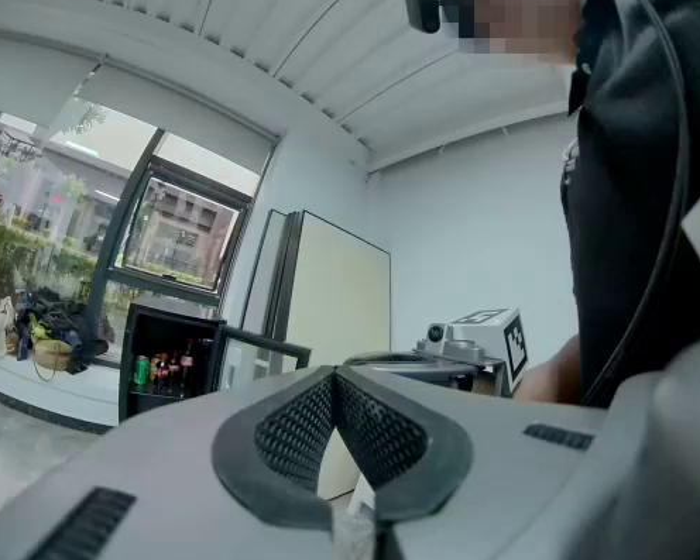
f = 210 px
Which has more distance from the camera: the surface at 268,219 or the surface at 395,219? The surface at 395,219
Straight-line distance, the surface at 402,322 to the black mini fridge @ 168,366? About 150 centimeters
From where the camera stands, is the surface at 494,318 or the black mini fridge @ 168,366 closer? The surface at 494,318
depth of the surface at 151,377 About 66 centimeters
